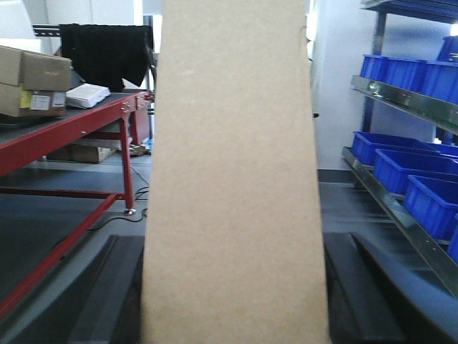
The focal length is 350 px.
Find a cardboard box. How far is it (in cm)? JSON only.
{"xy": [233, 179], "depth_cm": 9.1}
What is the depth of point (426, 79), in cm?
153.7
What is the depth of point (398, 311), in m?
0.074
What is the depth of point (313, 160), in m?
0.092
